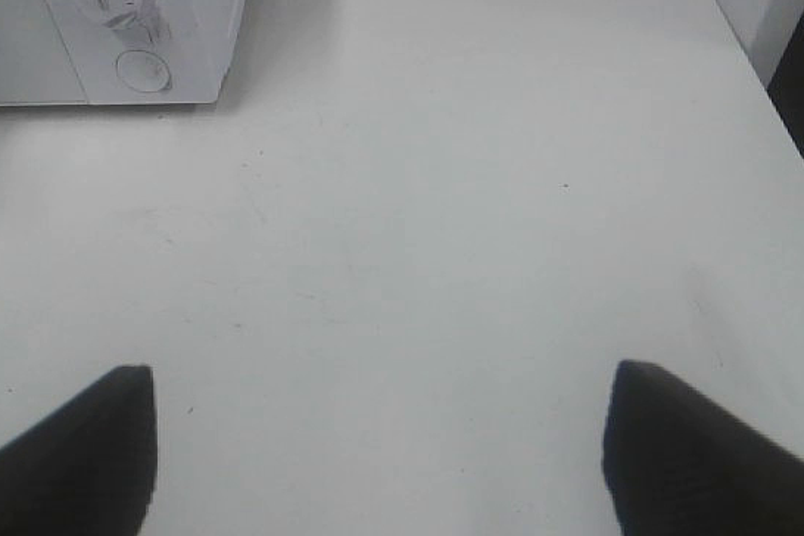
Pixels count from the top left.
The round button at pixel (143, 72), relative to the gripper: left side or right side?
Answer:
Left.
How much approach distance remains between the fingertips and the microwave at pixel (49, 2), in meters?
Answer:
0.38 m.
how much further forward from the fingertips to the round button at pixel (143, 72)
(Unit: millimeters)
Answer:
409 mm.
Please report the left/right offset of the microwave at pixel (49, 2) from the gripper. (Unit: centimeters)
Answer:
Left by 20 cm.
